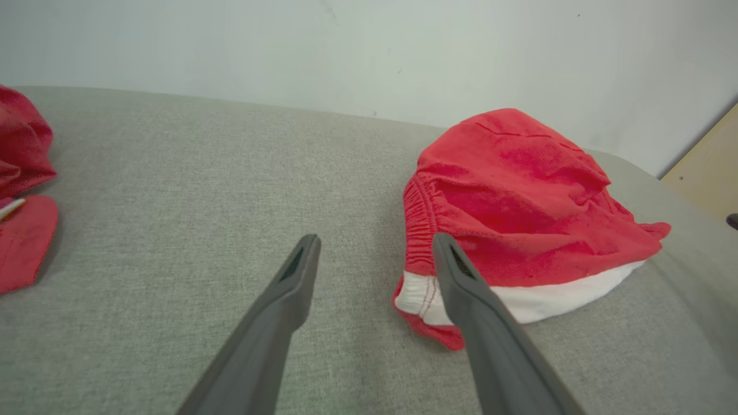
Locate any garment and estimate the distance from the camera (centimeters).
(508, 207), 16.1 cm
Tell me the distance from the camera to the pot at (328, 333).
not in this picture
